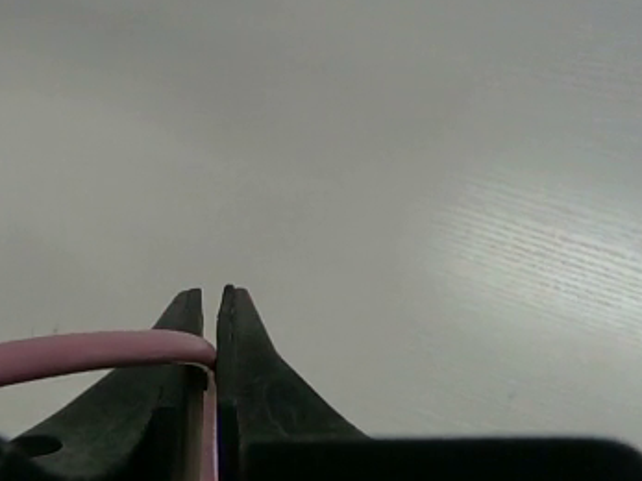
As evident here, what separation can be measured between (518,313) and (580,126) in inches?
4.18

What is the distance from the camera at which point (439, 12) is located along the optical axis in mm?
427

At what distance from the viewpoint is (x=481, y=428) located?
372 millimetres

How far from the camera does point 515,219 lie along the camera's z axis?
0.394m

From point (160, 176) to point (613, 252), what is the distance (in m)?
0.248

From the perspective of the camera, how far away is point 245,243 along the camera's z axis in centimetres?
40.8

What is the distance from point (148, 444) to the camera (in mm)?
73

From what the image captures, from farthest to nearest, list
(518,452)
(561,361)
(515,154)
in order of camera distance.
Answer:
(515,154)
(561,361)
(518,452)

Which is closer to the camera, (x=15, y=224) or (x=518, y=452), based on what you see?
(x=518, y=452)

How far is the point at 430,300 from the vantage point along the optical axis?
0.389 metres

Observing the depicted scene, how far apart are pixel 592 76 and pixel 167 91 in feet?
0.789

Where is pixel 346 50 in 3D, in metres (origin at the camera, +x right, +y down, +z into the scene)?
(0.015, -0.111, 0.428)

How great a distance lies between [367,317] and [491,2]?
19.3cm

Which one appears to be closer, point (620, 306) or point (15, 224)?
point (620, 306)

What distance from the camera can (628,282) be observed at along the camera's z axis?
381 millimetres

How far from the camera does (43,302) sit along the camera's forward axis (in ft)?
1.357

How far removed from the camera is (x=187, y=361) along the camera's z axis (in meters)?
0.102

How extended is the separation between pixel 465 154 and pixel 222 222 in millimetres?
138

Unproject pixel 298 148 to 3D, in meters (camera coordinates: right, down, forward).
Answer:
(-0.013, -0.052, 0.417)

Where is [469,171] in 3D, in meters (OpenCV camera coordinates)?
(0.079, -0.038, 0.403)

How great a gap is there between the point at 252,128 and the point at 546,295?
0.183 metres

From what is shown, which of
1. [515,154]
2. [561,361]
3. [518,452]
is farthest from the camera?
[515,154]
